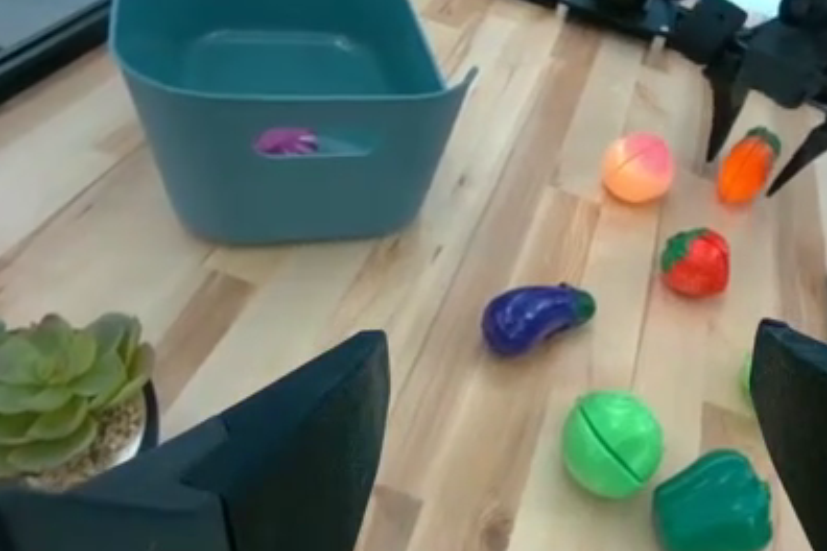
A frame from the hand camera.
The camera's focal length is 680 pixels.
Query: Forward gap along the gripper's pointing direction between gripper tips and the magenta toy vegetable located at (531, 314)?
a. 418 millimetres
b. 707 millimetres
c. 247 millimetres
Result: c.
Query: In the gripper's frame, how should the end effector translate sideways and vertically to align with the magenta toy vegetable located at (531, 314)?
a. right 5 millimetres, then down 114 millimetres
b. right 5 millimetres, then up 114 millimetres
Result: a.
